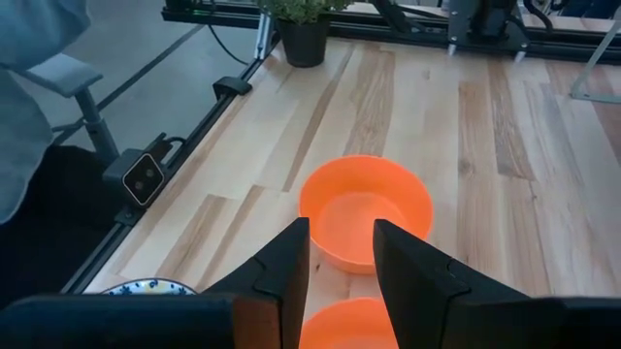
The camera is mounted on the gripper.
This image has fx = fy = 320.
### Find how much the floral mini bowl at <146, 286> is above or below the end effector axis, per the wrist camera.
10.0 centimeters down

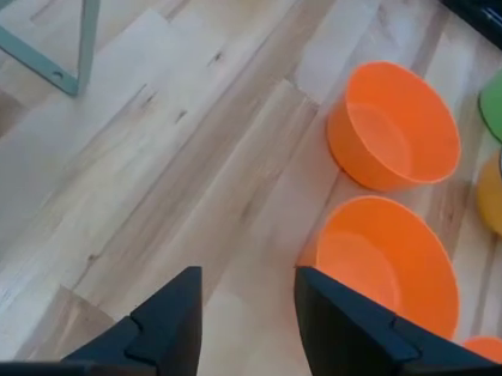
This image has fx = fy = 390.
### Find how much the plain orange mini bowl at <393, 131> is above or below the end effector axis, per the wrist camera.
0.7 centimeters up

